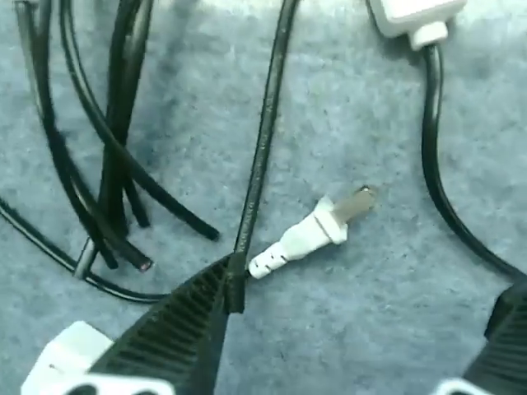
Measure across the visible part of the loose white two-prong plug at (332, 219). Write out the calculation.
True size ~ 4.6 cm
Endpoints: (278, 268), (369, 187)
Size in pixels = sqrt((369 - 278)**2 + (268 - 187)**2) = 122 px
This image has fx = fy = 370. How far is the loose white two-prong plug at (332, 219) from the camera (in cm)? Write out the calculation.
Depth = focal length * true size / size in pixels = 370 * 4.6 / 122 = 14.0 cm
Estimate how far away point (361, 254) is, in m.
0.141
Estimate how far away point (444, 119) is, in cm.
13.4
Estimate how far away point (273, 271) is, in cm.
14.6
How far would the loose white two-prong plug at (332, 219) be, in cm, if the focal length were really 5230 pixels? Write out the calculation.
Depth = focal length * true size / size in pixels = 5230 * 4.6 / 122 = 197.2 cm
